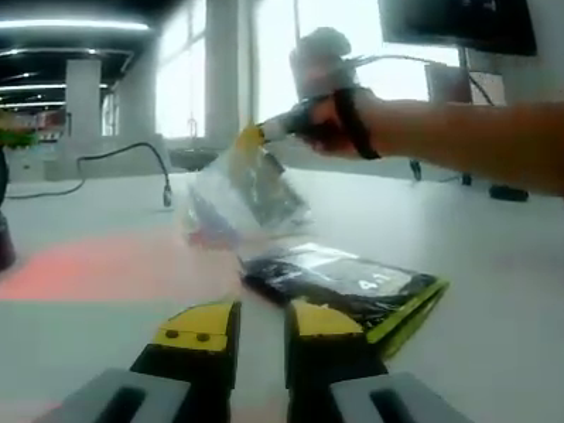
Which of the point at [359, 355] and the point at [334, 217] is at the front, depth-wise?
the point at [359, 355]
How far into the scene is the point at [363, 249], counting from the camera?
approximately 12.7 inches
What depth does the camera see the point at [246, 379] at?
approximately 5.4 inches
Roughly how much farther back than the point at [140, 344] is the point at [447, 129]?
approximately 3.9 inches
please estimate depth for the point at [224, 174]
approximately 15.6 inches
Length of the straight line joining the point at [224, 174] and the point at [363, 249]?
approximately 8.1 inches
